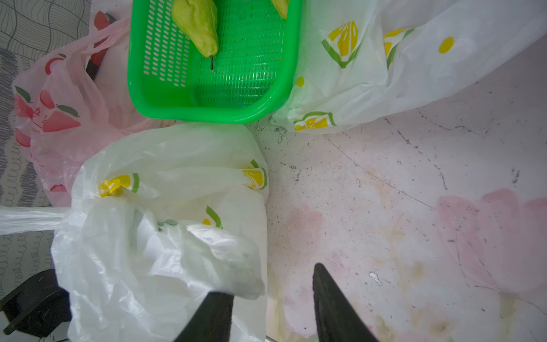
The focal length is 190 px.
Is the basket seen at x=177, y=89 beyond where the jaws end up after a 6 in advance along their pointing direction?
yes
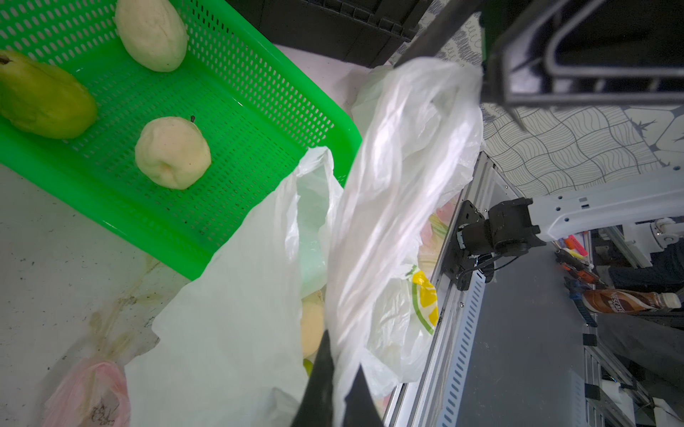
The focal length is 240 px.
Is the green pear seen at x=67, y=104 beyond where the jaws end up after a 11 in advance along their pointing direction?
no
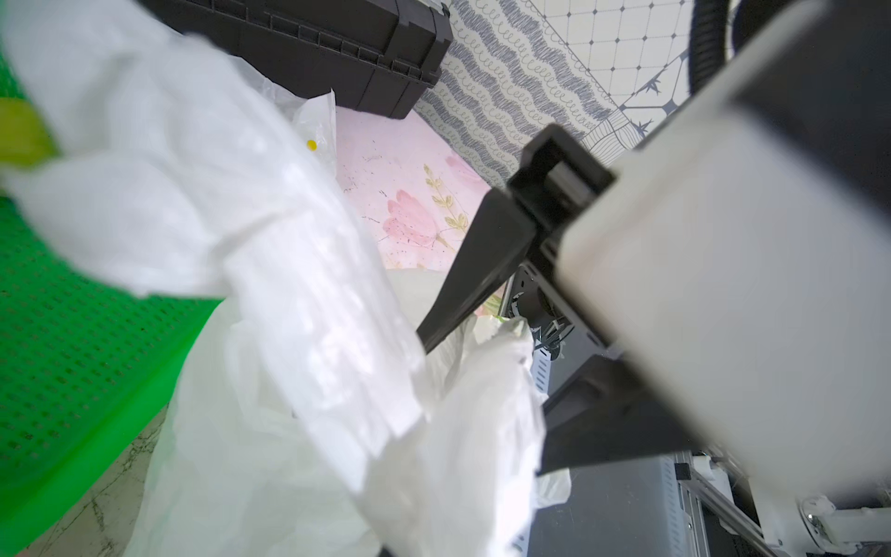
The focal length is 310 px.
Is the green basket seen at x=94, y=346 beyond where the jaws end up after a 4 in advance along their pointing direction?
yes
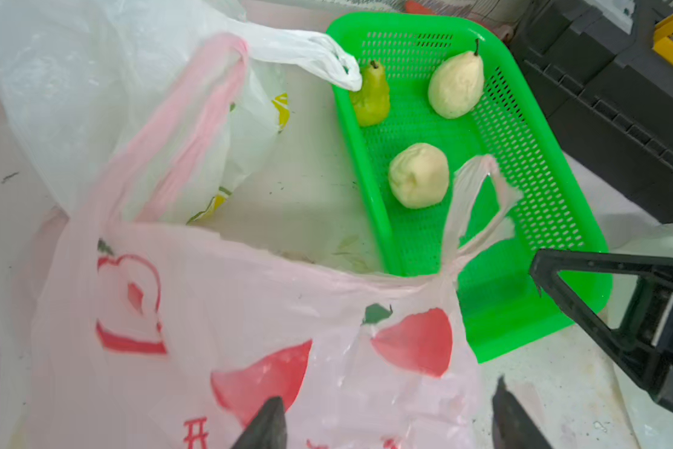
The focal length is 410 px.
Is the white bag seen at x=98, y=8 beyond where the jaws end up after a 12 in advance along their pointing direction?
no
